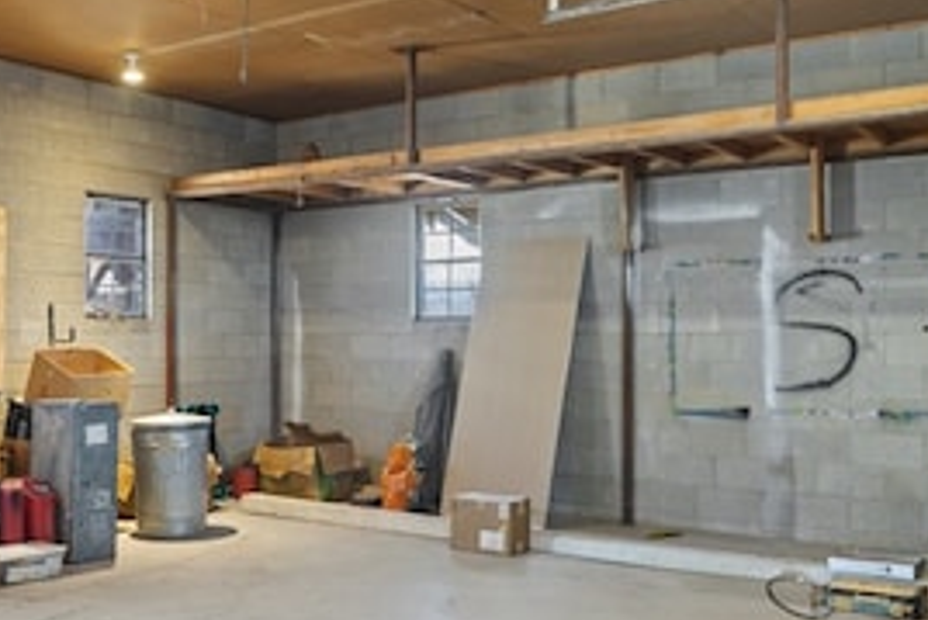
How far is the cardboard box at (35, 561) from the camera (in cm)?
569.1
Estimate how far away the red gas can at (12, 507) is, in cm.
610.9
